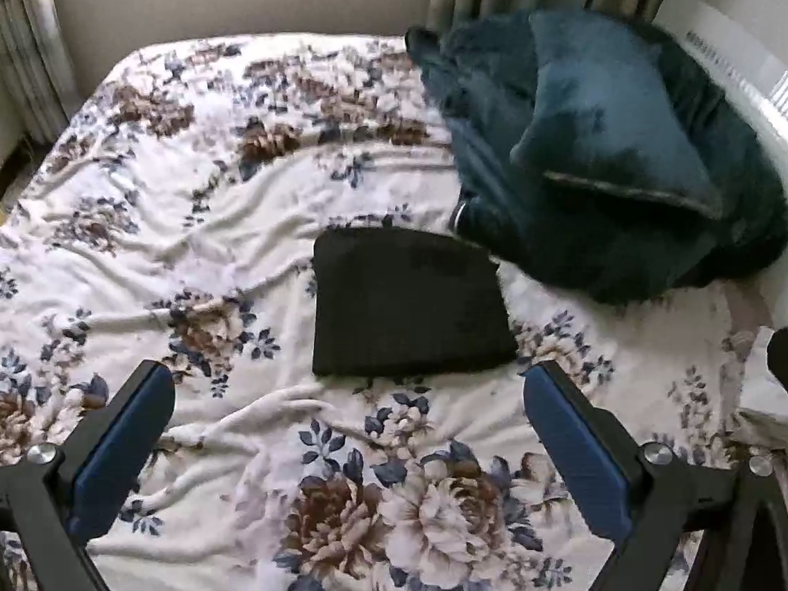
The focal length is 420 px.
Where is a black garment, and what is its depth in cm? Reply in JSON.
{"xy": [406, 303], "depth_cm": 67.4}
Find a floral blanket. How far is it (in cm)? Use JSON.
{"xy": [302, 519], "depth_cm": 47.4}
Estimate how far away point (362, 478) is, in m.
0.520
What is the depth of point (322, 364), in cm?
61.7
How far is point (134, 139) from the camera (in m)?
0.972
